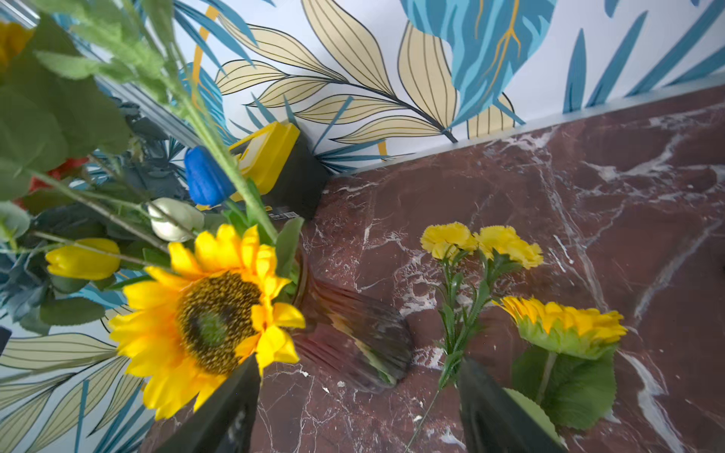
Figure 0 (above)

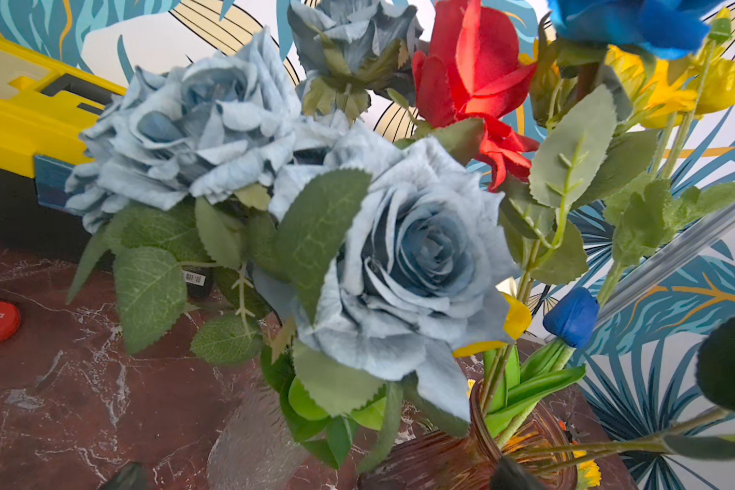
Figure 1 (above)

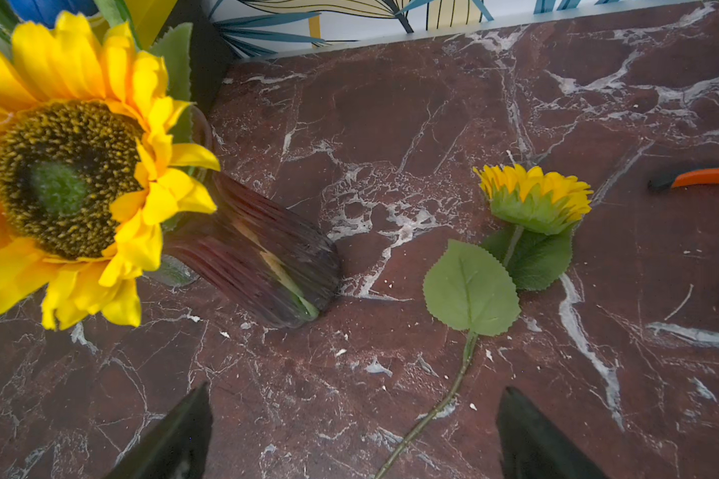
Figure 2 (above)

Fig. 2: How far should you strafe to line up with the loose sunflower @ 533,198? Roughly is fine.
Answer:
6 in right
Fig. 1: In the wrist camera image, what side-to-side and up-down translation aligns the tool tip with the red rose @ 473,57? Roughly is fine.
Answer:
3 in right, then 4 in up
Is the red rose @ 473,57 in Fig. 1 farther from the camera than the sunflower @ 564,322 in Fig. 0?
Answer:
Nope
